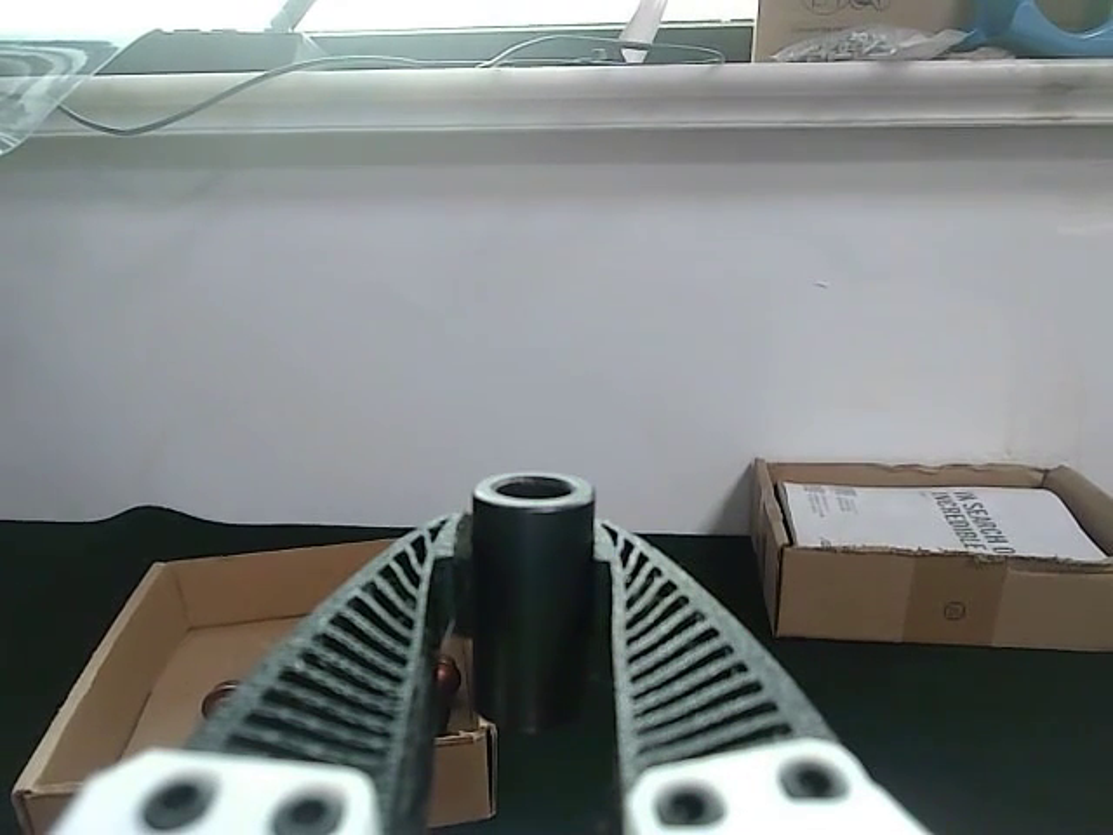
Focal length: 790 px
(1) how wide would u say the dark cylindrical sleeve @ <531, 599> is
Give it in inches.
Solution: 0.7 inches
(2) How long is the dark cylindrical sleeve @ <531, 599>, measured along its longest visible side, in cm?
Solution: 4.1 centimetres
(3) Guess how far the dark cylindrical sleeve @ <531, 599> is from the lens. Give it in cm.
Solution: 12.0 centimetres
